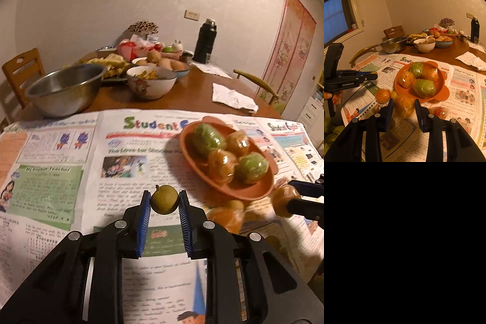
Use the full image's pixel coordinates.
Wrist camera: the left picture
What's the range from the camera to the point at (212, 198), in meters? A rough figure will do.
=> ~0.18 meters
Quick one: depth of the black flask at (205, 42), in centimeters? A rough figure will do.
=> ~64 centimeters
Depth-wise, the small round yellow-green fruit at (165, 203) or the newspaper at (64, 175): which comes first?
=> The small round yellow-green fruit
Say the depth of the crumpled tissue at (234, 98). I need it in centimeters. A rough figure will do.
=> ~41 centimeters
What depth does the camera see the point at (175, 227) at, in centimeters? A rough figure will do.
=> ~15 centimeters
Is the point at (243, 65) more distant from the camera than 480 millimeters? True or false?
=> True
